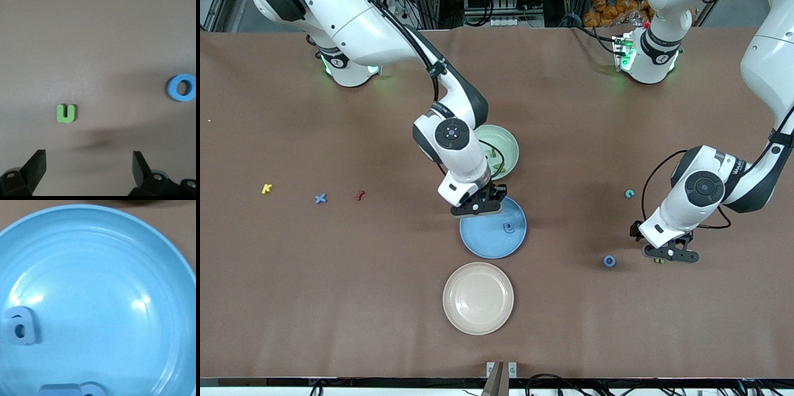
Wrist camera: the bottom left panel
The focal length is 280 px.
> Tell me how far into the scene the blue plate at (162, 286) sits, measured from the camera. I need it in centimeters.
22.5 centimeters, roughly.
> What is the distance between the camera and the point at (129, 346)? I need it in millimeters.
The depth is 233 millimeters.
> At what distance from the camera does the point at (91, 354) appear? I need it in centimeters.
23.6 centimeters from the camera.
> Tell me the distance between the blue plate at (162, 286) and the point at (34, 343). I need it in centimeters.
It's about 11.8 centimeters.
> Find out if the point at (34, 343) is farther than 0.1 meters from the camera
Yes.
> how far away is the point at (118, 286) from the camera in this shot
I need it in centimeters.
Looks like 23.5 centimeters.
